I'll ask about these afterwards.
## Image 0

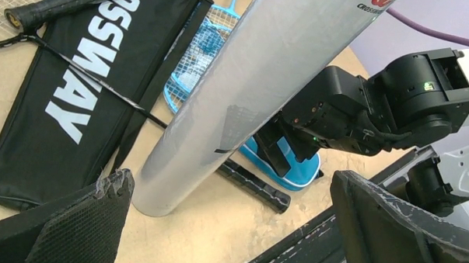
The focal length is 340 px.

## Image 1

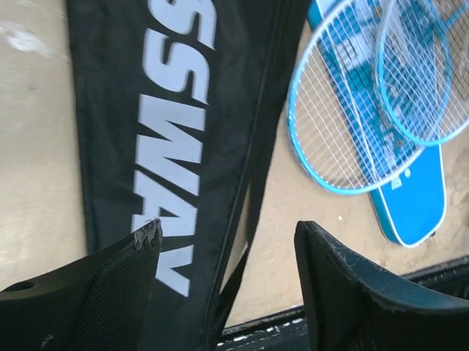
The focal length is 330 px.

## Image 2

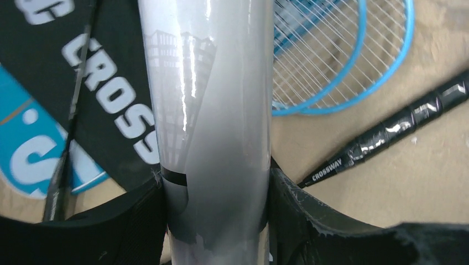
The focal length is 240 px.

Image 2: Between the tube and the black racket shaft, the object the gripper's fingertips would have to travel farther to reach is the black racket shaft.
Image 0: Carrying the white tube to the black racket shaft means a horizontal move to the left in the frame.
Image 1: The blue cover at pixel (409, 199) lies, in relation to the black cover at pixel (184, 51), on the right side of it in the image.
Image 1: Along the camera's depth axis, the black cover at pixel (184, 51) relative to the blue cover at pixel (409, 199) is closer.
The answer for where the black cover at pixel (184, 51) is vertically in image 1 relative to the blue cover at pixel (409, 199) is up.
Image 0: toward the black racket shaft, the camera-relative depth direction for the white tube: farther
